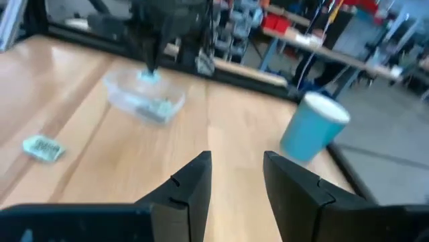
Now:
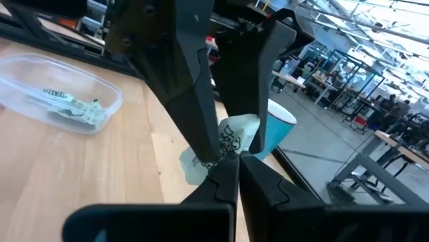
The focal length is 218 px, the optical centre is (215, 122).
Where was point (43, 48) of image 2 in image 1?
[135, 60]
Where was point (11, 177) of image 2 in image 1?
[114, 149]
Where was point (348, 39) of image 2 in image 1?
out of view
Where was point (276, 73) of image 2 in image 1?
[361, 65]
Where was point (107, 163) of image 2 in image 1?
[171, 147]
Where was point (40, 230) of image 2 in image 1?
[127, 184]
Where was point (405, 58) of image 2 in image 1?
out of view
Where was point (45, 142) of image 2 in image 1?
[133, 129]
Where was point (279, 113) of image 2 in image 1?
[327, 111]
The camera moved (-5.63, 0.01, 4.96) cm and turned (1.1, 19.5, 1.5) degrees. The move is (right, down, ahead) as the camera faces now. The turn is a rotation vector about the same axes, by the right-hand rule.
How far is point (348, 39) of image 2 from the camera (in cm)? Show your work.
In image 1: out of view, so can't triangulate
Estimated depth ≈ 489.2 cm
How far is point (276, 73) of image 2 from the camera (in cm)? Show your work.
In image 1: (361, 65)
Lens distortion: small
Without the rotation = (361, 65) rotated by (-1.1, -19.5, -1.5) degrees = (269, 75)
Parallax in x = 269 - 276 = -7 px, too small to triangulate
Estimated depth ≈ 267.2 cm
